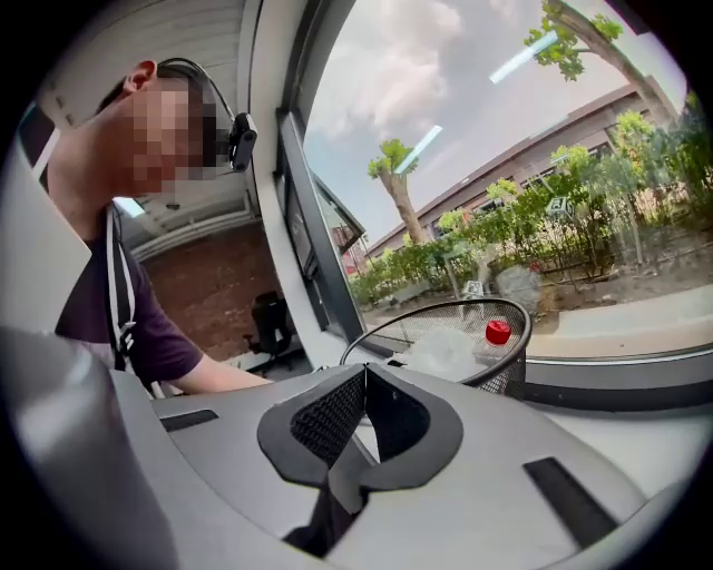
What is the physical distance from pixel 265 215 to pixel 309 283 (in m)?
0.961

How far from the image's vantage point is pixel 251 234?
96.14 inches

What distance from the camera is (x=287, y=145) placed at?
1008 mm

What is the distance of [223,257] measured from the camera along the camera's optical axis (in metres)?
2.221

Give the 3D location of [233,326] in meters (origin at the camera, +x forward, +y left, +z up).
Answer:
(2.163, 1.997, -0.661)

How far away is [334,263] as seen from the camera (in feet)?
3.391

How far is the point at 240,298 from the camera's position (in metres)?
2.271

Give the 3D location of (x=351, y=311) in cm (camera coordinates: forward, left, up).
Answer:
(103.6, 7.5, -17.1)

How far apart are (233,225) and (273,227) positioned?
1256 millimetres

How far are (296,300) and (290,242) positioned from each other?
0.657m

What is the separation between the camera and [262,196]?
171.2 cm

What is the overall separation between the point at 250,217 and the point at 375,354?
2763 mm

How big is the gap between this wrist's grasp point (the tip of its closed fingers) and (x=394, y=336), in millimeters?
696

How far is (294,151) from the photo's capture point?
1.020 metres

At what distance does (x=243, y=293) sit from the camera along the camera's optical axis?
7.557 ft

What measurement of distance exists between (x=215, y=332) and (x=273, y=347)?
1.164 metres

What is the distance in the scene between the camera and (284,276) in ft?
5.621

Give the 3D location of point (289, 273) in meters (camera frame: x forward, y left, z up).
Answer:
(1.735, 0.809, 0.113)

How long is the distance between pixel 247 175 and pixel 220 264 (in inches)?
56.34
